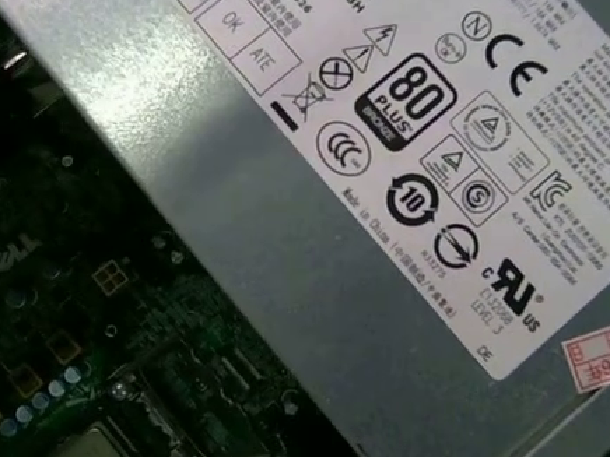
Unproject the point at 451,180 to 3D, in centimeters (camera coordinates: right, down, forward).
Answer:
(1.9, -0.6, 7.3)

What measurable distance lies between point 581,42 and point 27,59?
168 millimetres

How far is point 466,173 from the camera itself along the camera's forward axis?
0.07 metres

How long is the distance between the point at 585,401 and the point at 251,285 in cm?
4.6

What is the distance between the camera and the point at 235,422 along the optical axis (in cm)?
21.0

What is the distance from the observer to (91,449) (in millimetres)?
201

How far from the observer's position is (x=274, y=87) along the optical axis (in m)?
0.07

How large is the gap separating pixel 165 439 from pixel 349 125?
0.565 ft

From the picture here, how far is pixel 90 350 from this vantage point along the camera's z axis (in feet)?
0.68

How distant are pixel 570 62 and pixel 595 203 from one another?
0.76 inches

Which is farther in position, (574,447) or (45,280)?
(45,280)

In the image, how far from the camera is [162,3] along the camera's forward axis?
72mm

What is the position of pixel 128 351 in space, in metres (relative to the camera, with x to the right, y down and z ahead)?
(-0.067, 0.046, 0.208)

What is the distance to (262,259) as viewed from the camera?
0.07 metres

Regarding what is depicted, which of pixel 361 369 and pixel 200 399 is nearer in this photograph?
pixel 361 369

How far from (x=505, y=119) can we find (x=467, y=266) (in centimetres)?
2.0

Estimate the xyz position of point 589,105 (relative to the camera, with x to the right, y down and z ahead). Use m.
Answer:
(0.038, -0.017, 0.074)

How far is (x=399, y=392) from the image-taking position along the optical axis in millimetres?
72

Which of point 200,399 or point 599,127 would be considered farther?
point 200,399

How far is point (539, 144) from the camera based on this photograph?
0.242 ft
